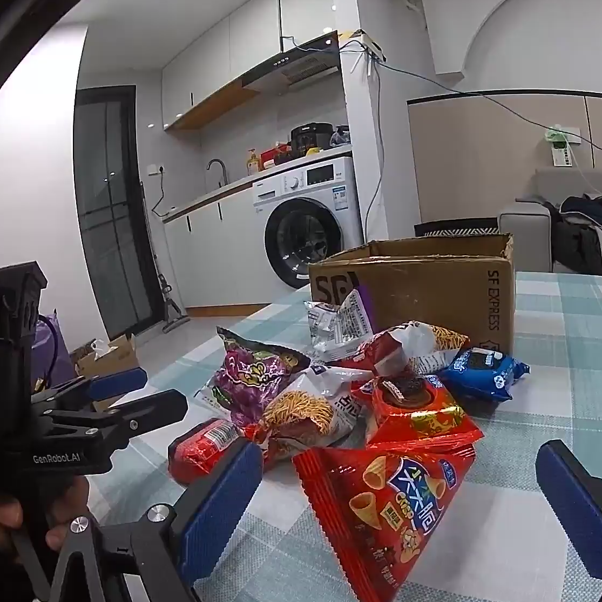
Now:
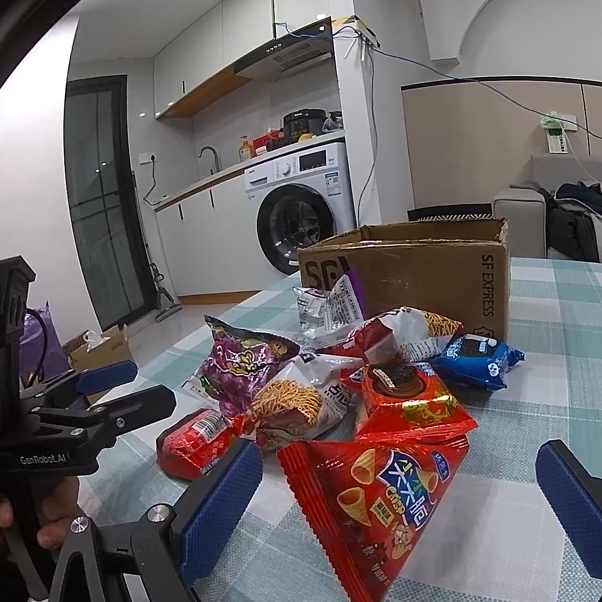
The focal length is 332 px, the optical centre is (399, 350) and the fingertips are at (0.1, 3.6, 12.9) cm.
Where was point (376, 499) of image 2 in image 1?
[386, 504]
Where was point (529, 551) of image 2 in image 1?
[533, 556]
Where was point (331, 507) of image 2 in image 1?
[343, 511]
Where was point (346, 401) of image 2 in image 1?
[356, 413]
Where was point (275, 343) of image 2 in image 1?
[286, 355]
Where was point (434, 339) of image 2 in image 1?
[441, 353]
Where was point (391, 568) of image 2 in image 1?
[399, 572]
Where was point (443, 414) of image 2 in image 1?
[450, 425]
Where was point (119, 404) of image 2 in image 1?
[132, 407]
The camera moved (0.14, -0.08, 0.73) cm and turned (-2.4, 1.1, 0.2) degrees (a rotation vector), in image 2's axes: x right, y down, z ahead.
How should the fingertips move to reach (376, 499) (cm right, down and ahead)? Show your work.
In image 1: (386, 504)
Lens distortion: significant, but it mostly cancels in the depth
With the camera's turn undone = (386, 504) rotated by (2.4, -1.1, -0.2) degrees = (380, 488)
Parallax in y = 488 − 499 = -11 px
Pixels from centre = 488 − 350 = 138 px
Depth = (focal length × move down − pixels from centre × move ahead) / parallax = (332 × (-0.08) − 138 × 0.73) / (-11) = (-26.56 − 100.74) / (-11) = -127.3 / (-11) = 11.6 cm
Right of the camera ≈ -0.9 cm
Down from the camera ≈ 5.6 cm
Offset = (right, down, depth) − fingertips = (-0.9, 5.6, 11.6) − (0.1, 3.6, 12.9) = (-1.0, 2.0, -1.3) cm
Between the fingers? maybe
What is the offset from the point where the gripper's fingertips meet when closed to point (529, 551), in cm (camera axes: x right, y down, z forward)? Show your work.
In image 1: (533, 556)
Lens distortion: too large to triangulate
Depth ≈ 13.0 cm
Right of the camera ≈ 6.3 cm
Down from the camera ≈ 9.7 cm
Offset = (right, down, depth) − fingertips = (6.3, 9.7, 13.0) − (0.1, 3.6, 12.9) = (6.2, 6.1, 0.1) cm
Between the fingers? no
